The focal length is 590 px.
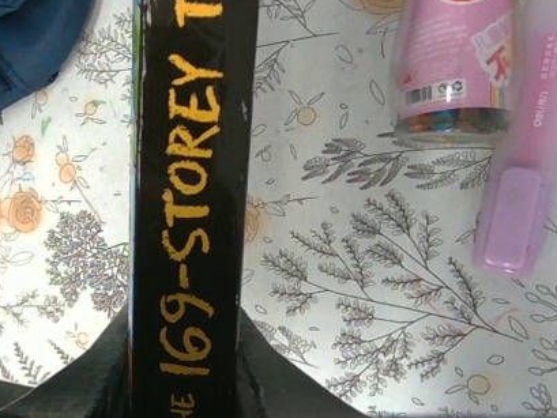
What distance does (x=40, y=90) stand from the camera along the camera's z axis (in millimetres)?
354

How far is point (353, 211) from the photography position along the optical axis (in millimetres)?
294

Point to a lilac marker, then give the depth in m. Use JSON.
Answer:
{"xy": [529, 153], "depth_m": 0.257}

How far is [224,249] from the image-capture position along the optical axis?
0.085 m

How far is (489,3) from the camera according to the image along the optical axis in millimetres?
236

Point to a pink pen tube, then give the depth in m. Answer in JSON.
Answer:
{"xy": [452, 30], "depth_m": 0.237}

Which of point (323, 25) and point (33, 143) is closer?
point (323, 25)

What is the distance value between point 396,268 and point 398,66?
0.093 metres

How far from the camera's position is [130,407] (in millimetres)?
77

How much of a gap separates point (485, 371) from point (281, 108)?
15.6cm

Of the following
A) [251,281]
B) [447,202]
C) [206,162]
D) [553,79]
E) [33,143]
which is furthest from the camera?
[33,143]

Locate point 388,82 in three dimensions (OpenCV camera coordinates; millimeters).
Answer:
(50, -58, 288)

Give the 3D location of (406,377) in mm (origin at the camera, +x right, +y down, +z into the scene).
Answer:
(59, 80, 287)

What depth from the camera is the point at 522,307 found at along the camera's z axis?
27.1cm

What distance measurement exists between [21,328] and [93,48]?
0.185 metres

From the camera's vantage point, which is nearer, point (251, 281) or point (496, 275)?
point (496, 275)

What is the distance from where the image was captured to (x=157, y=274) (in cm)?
8.5

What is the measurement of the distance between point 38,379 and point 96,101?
181mm

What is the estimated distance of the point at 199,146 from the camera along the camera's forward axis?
82mm
